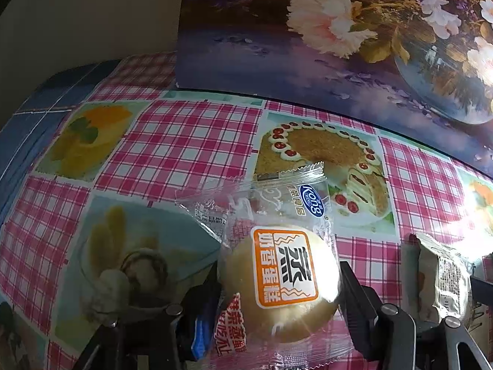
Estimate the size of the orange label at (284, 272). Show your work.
Physical span ~ 2.9 cm
Edges: (282, 229), (287, 304)
Apparent span = sqrt((287 - 282)**2 + (304 - 229)**2) = 75 px
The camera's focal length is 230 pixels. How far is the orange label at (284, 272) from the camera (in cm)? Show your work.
Depth = focal length * physical span / apparent span = 230 * 2.9 / 75 = 8.9 cm
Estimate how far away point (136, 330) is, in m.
0.06
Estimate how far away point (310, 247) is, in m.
0.09
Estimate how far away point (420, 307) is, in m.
0.13
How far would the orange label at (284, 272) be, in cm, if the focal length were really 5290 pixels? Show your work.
Depth = focal length * physical span / apparent span = 5290 * 2.9 / 75 = 204.5 cm
